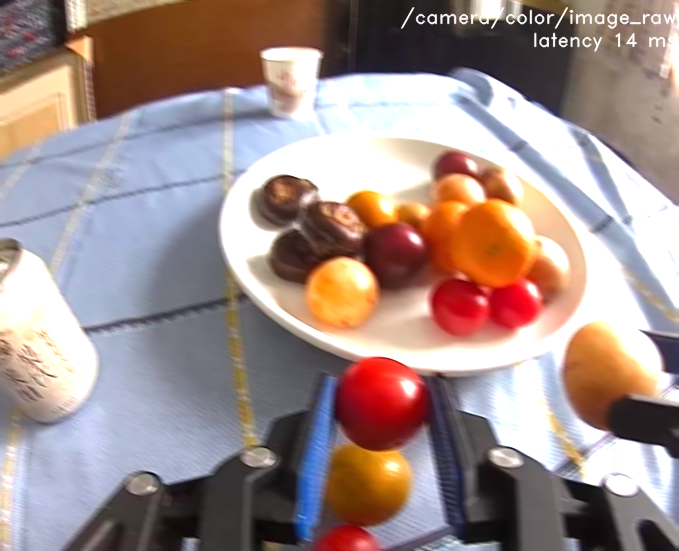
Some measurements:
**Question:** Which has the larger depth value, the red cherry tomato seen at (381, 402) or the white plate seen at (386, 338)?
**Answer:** white plate

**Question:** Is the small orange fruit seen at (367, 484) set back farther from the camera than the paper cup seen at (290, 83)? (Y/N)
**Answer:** N

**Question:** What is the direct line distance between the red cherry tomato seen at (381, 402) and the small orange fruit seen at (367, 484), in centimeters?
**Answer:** 4.3

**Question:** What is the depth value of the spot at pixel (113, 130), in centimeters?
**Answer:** 45.5

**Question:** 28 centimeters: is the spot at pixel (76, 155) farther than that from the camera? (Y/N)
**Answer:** Y

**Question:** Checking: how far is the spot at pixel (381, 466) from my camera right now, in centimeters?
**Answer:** 13.2

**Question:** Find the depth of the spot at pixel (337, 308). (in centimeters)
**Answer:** 19.9

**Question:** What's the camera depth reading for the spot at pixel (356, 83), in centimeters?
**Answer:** 55.6

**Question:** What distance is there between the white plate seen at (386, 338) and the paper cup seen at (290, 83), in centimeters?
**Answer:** 35.8

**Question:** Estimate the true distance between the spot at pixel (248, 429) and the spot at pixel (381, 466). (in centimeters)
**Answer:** 7.7

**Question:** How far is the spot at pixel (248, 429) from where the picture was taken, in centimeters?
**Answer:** 17.8

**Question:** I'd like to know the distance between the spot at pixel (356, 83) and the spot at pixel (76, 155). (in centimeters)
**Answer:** 42.6

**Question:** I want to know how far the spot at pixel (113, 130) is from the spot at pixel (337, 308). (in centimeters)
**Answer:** 46.9

